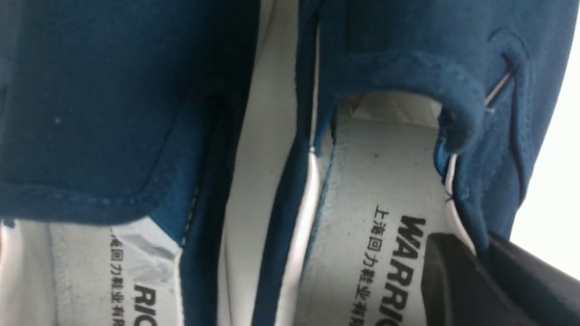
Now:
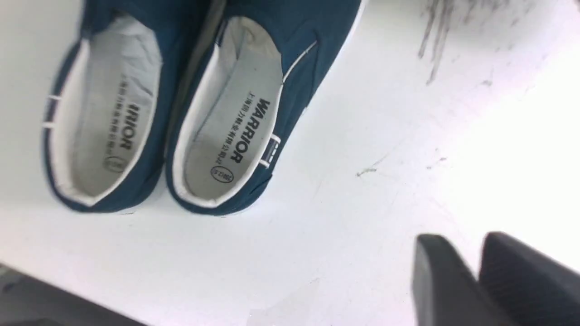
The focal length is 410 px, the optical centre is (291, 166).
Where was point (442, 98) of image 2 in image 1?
out of view
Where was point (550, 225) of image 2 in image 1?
out of view
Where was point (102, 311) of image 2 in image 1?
out of view
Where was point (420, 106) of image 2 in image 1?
out of view
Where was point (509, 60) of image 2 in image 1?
out of view
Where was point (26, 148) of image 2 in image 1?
out of view
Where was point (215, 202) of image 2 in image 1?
out of view
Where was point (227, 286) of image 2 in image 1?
out of view
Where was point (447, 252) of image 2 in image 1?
on the gripper
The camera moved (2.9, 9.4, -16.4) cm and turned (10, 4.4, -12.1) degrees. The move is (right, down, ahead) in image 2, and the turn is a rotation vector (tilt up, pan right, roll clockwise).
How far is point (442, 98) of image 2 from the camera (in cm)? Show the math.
Same point in image 1: out of view, so can't triangulate
Estimated depth ≈ 33.5 cm
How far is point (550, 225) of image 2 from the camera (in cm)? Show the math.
Same point in image 1: out of view, so can't triangulate
Estimated depth ≈ 33.8 cm
